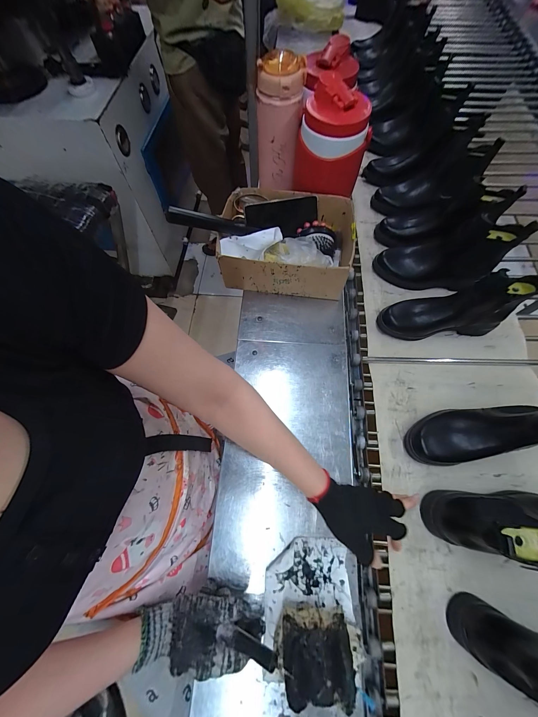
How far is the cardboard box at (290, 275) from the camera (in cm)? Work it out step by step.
Opposite edges: (216, 244), (355, 244)
Real size ~ 31.1 cm
Size in pixels = 355 - 216 = 139 px
Focal length ~ 260 px
Depth = focal length * real size / size in pixels = 260 * 31.1 / 139 = 58.2 cm
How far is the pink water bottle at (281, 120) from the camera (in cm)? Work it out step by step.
Opposite edges: (282, 50), (277, 190)
Real size ~ 31.2 cm
Size in pixels = sqrt((282 - 277)**2 + (190 - 50)**2) = 140 px
Depth = focal length * real size / size in pixels = 260 * 31.2 / 140 = 57.9 cm
